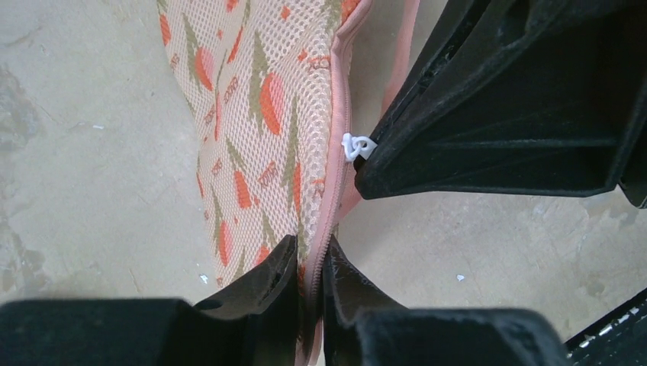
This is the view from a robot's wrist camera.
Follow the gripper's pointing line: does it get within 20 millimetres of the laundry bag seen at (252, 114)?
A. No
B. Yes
A.
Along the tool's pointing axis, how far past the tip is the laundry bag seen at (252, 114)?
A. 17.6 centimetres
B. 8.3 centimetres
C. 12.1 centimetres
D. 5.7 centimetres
D.
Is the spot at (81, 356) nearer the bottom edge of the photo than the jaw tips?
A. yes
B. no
A.
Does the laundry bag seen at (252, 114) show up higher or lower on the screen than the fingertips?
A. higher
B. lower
A.
